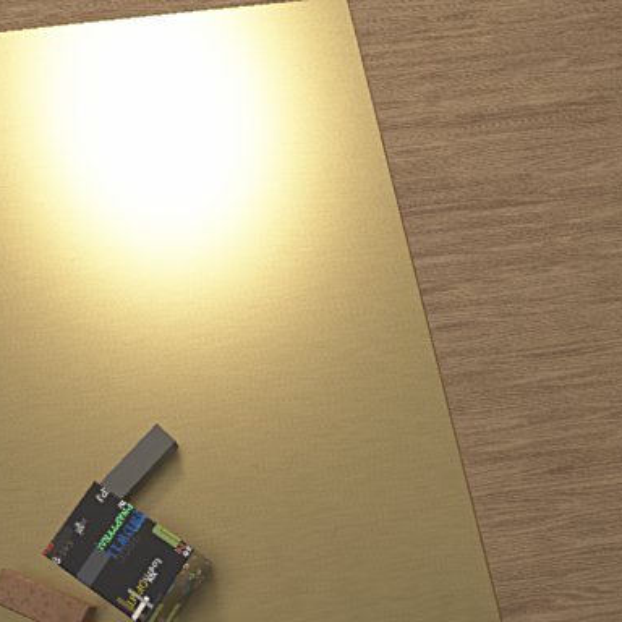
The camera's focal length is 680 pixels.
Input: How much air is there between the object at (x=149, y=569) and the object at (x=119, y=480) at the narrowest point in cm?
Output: 0.6
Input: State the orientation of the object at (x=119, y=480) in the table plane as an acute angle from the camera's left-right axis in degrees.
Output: 50
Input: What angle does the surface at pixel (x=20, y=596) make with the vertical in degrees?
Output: 90
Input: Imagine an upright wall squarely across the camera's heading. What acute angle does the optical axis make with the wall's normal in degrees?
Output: 66
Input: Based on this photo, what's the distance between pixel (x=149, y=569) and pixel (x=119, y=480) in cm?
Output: 10.5
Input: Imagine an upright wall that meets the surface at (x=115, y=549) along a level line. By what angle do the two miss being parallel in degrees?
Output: 90
